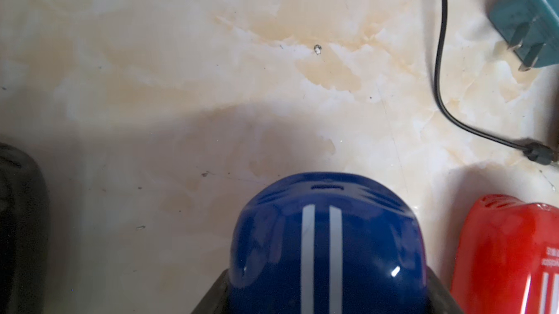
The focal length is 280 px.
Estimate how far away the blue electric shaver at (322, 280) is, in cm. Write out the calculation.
True span ≈ 5.2 cm
Endpoints: (228, 280), (427, 280)
Span in the image = 427 - 228 = 199 px
Depth = focal length × true span / span in the image = 280 × 5.2 / 199 = 7.3 cm
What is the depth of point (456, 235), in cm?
14.0
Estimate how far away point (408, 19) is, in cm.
13.2
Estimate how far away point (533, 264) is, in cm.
11.2
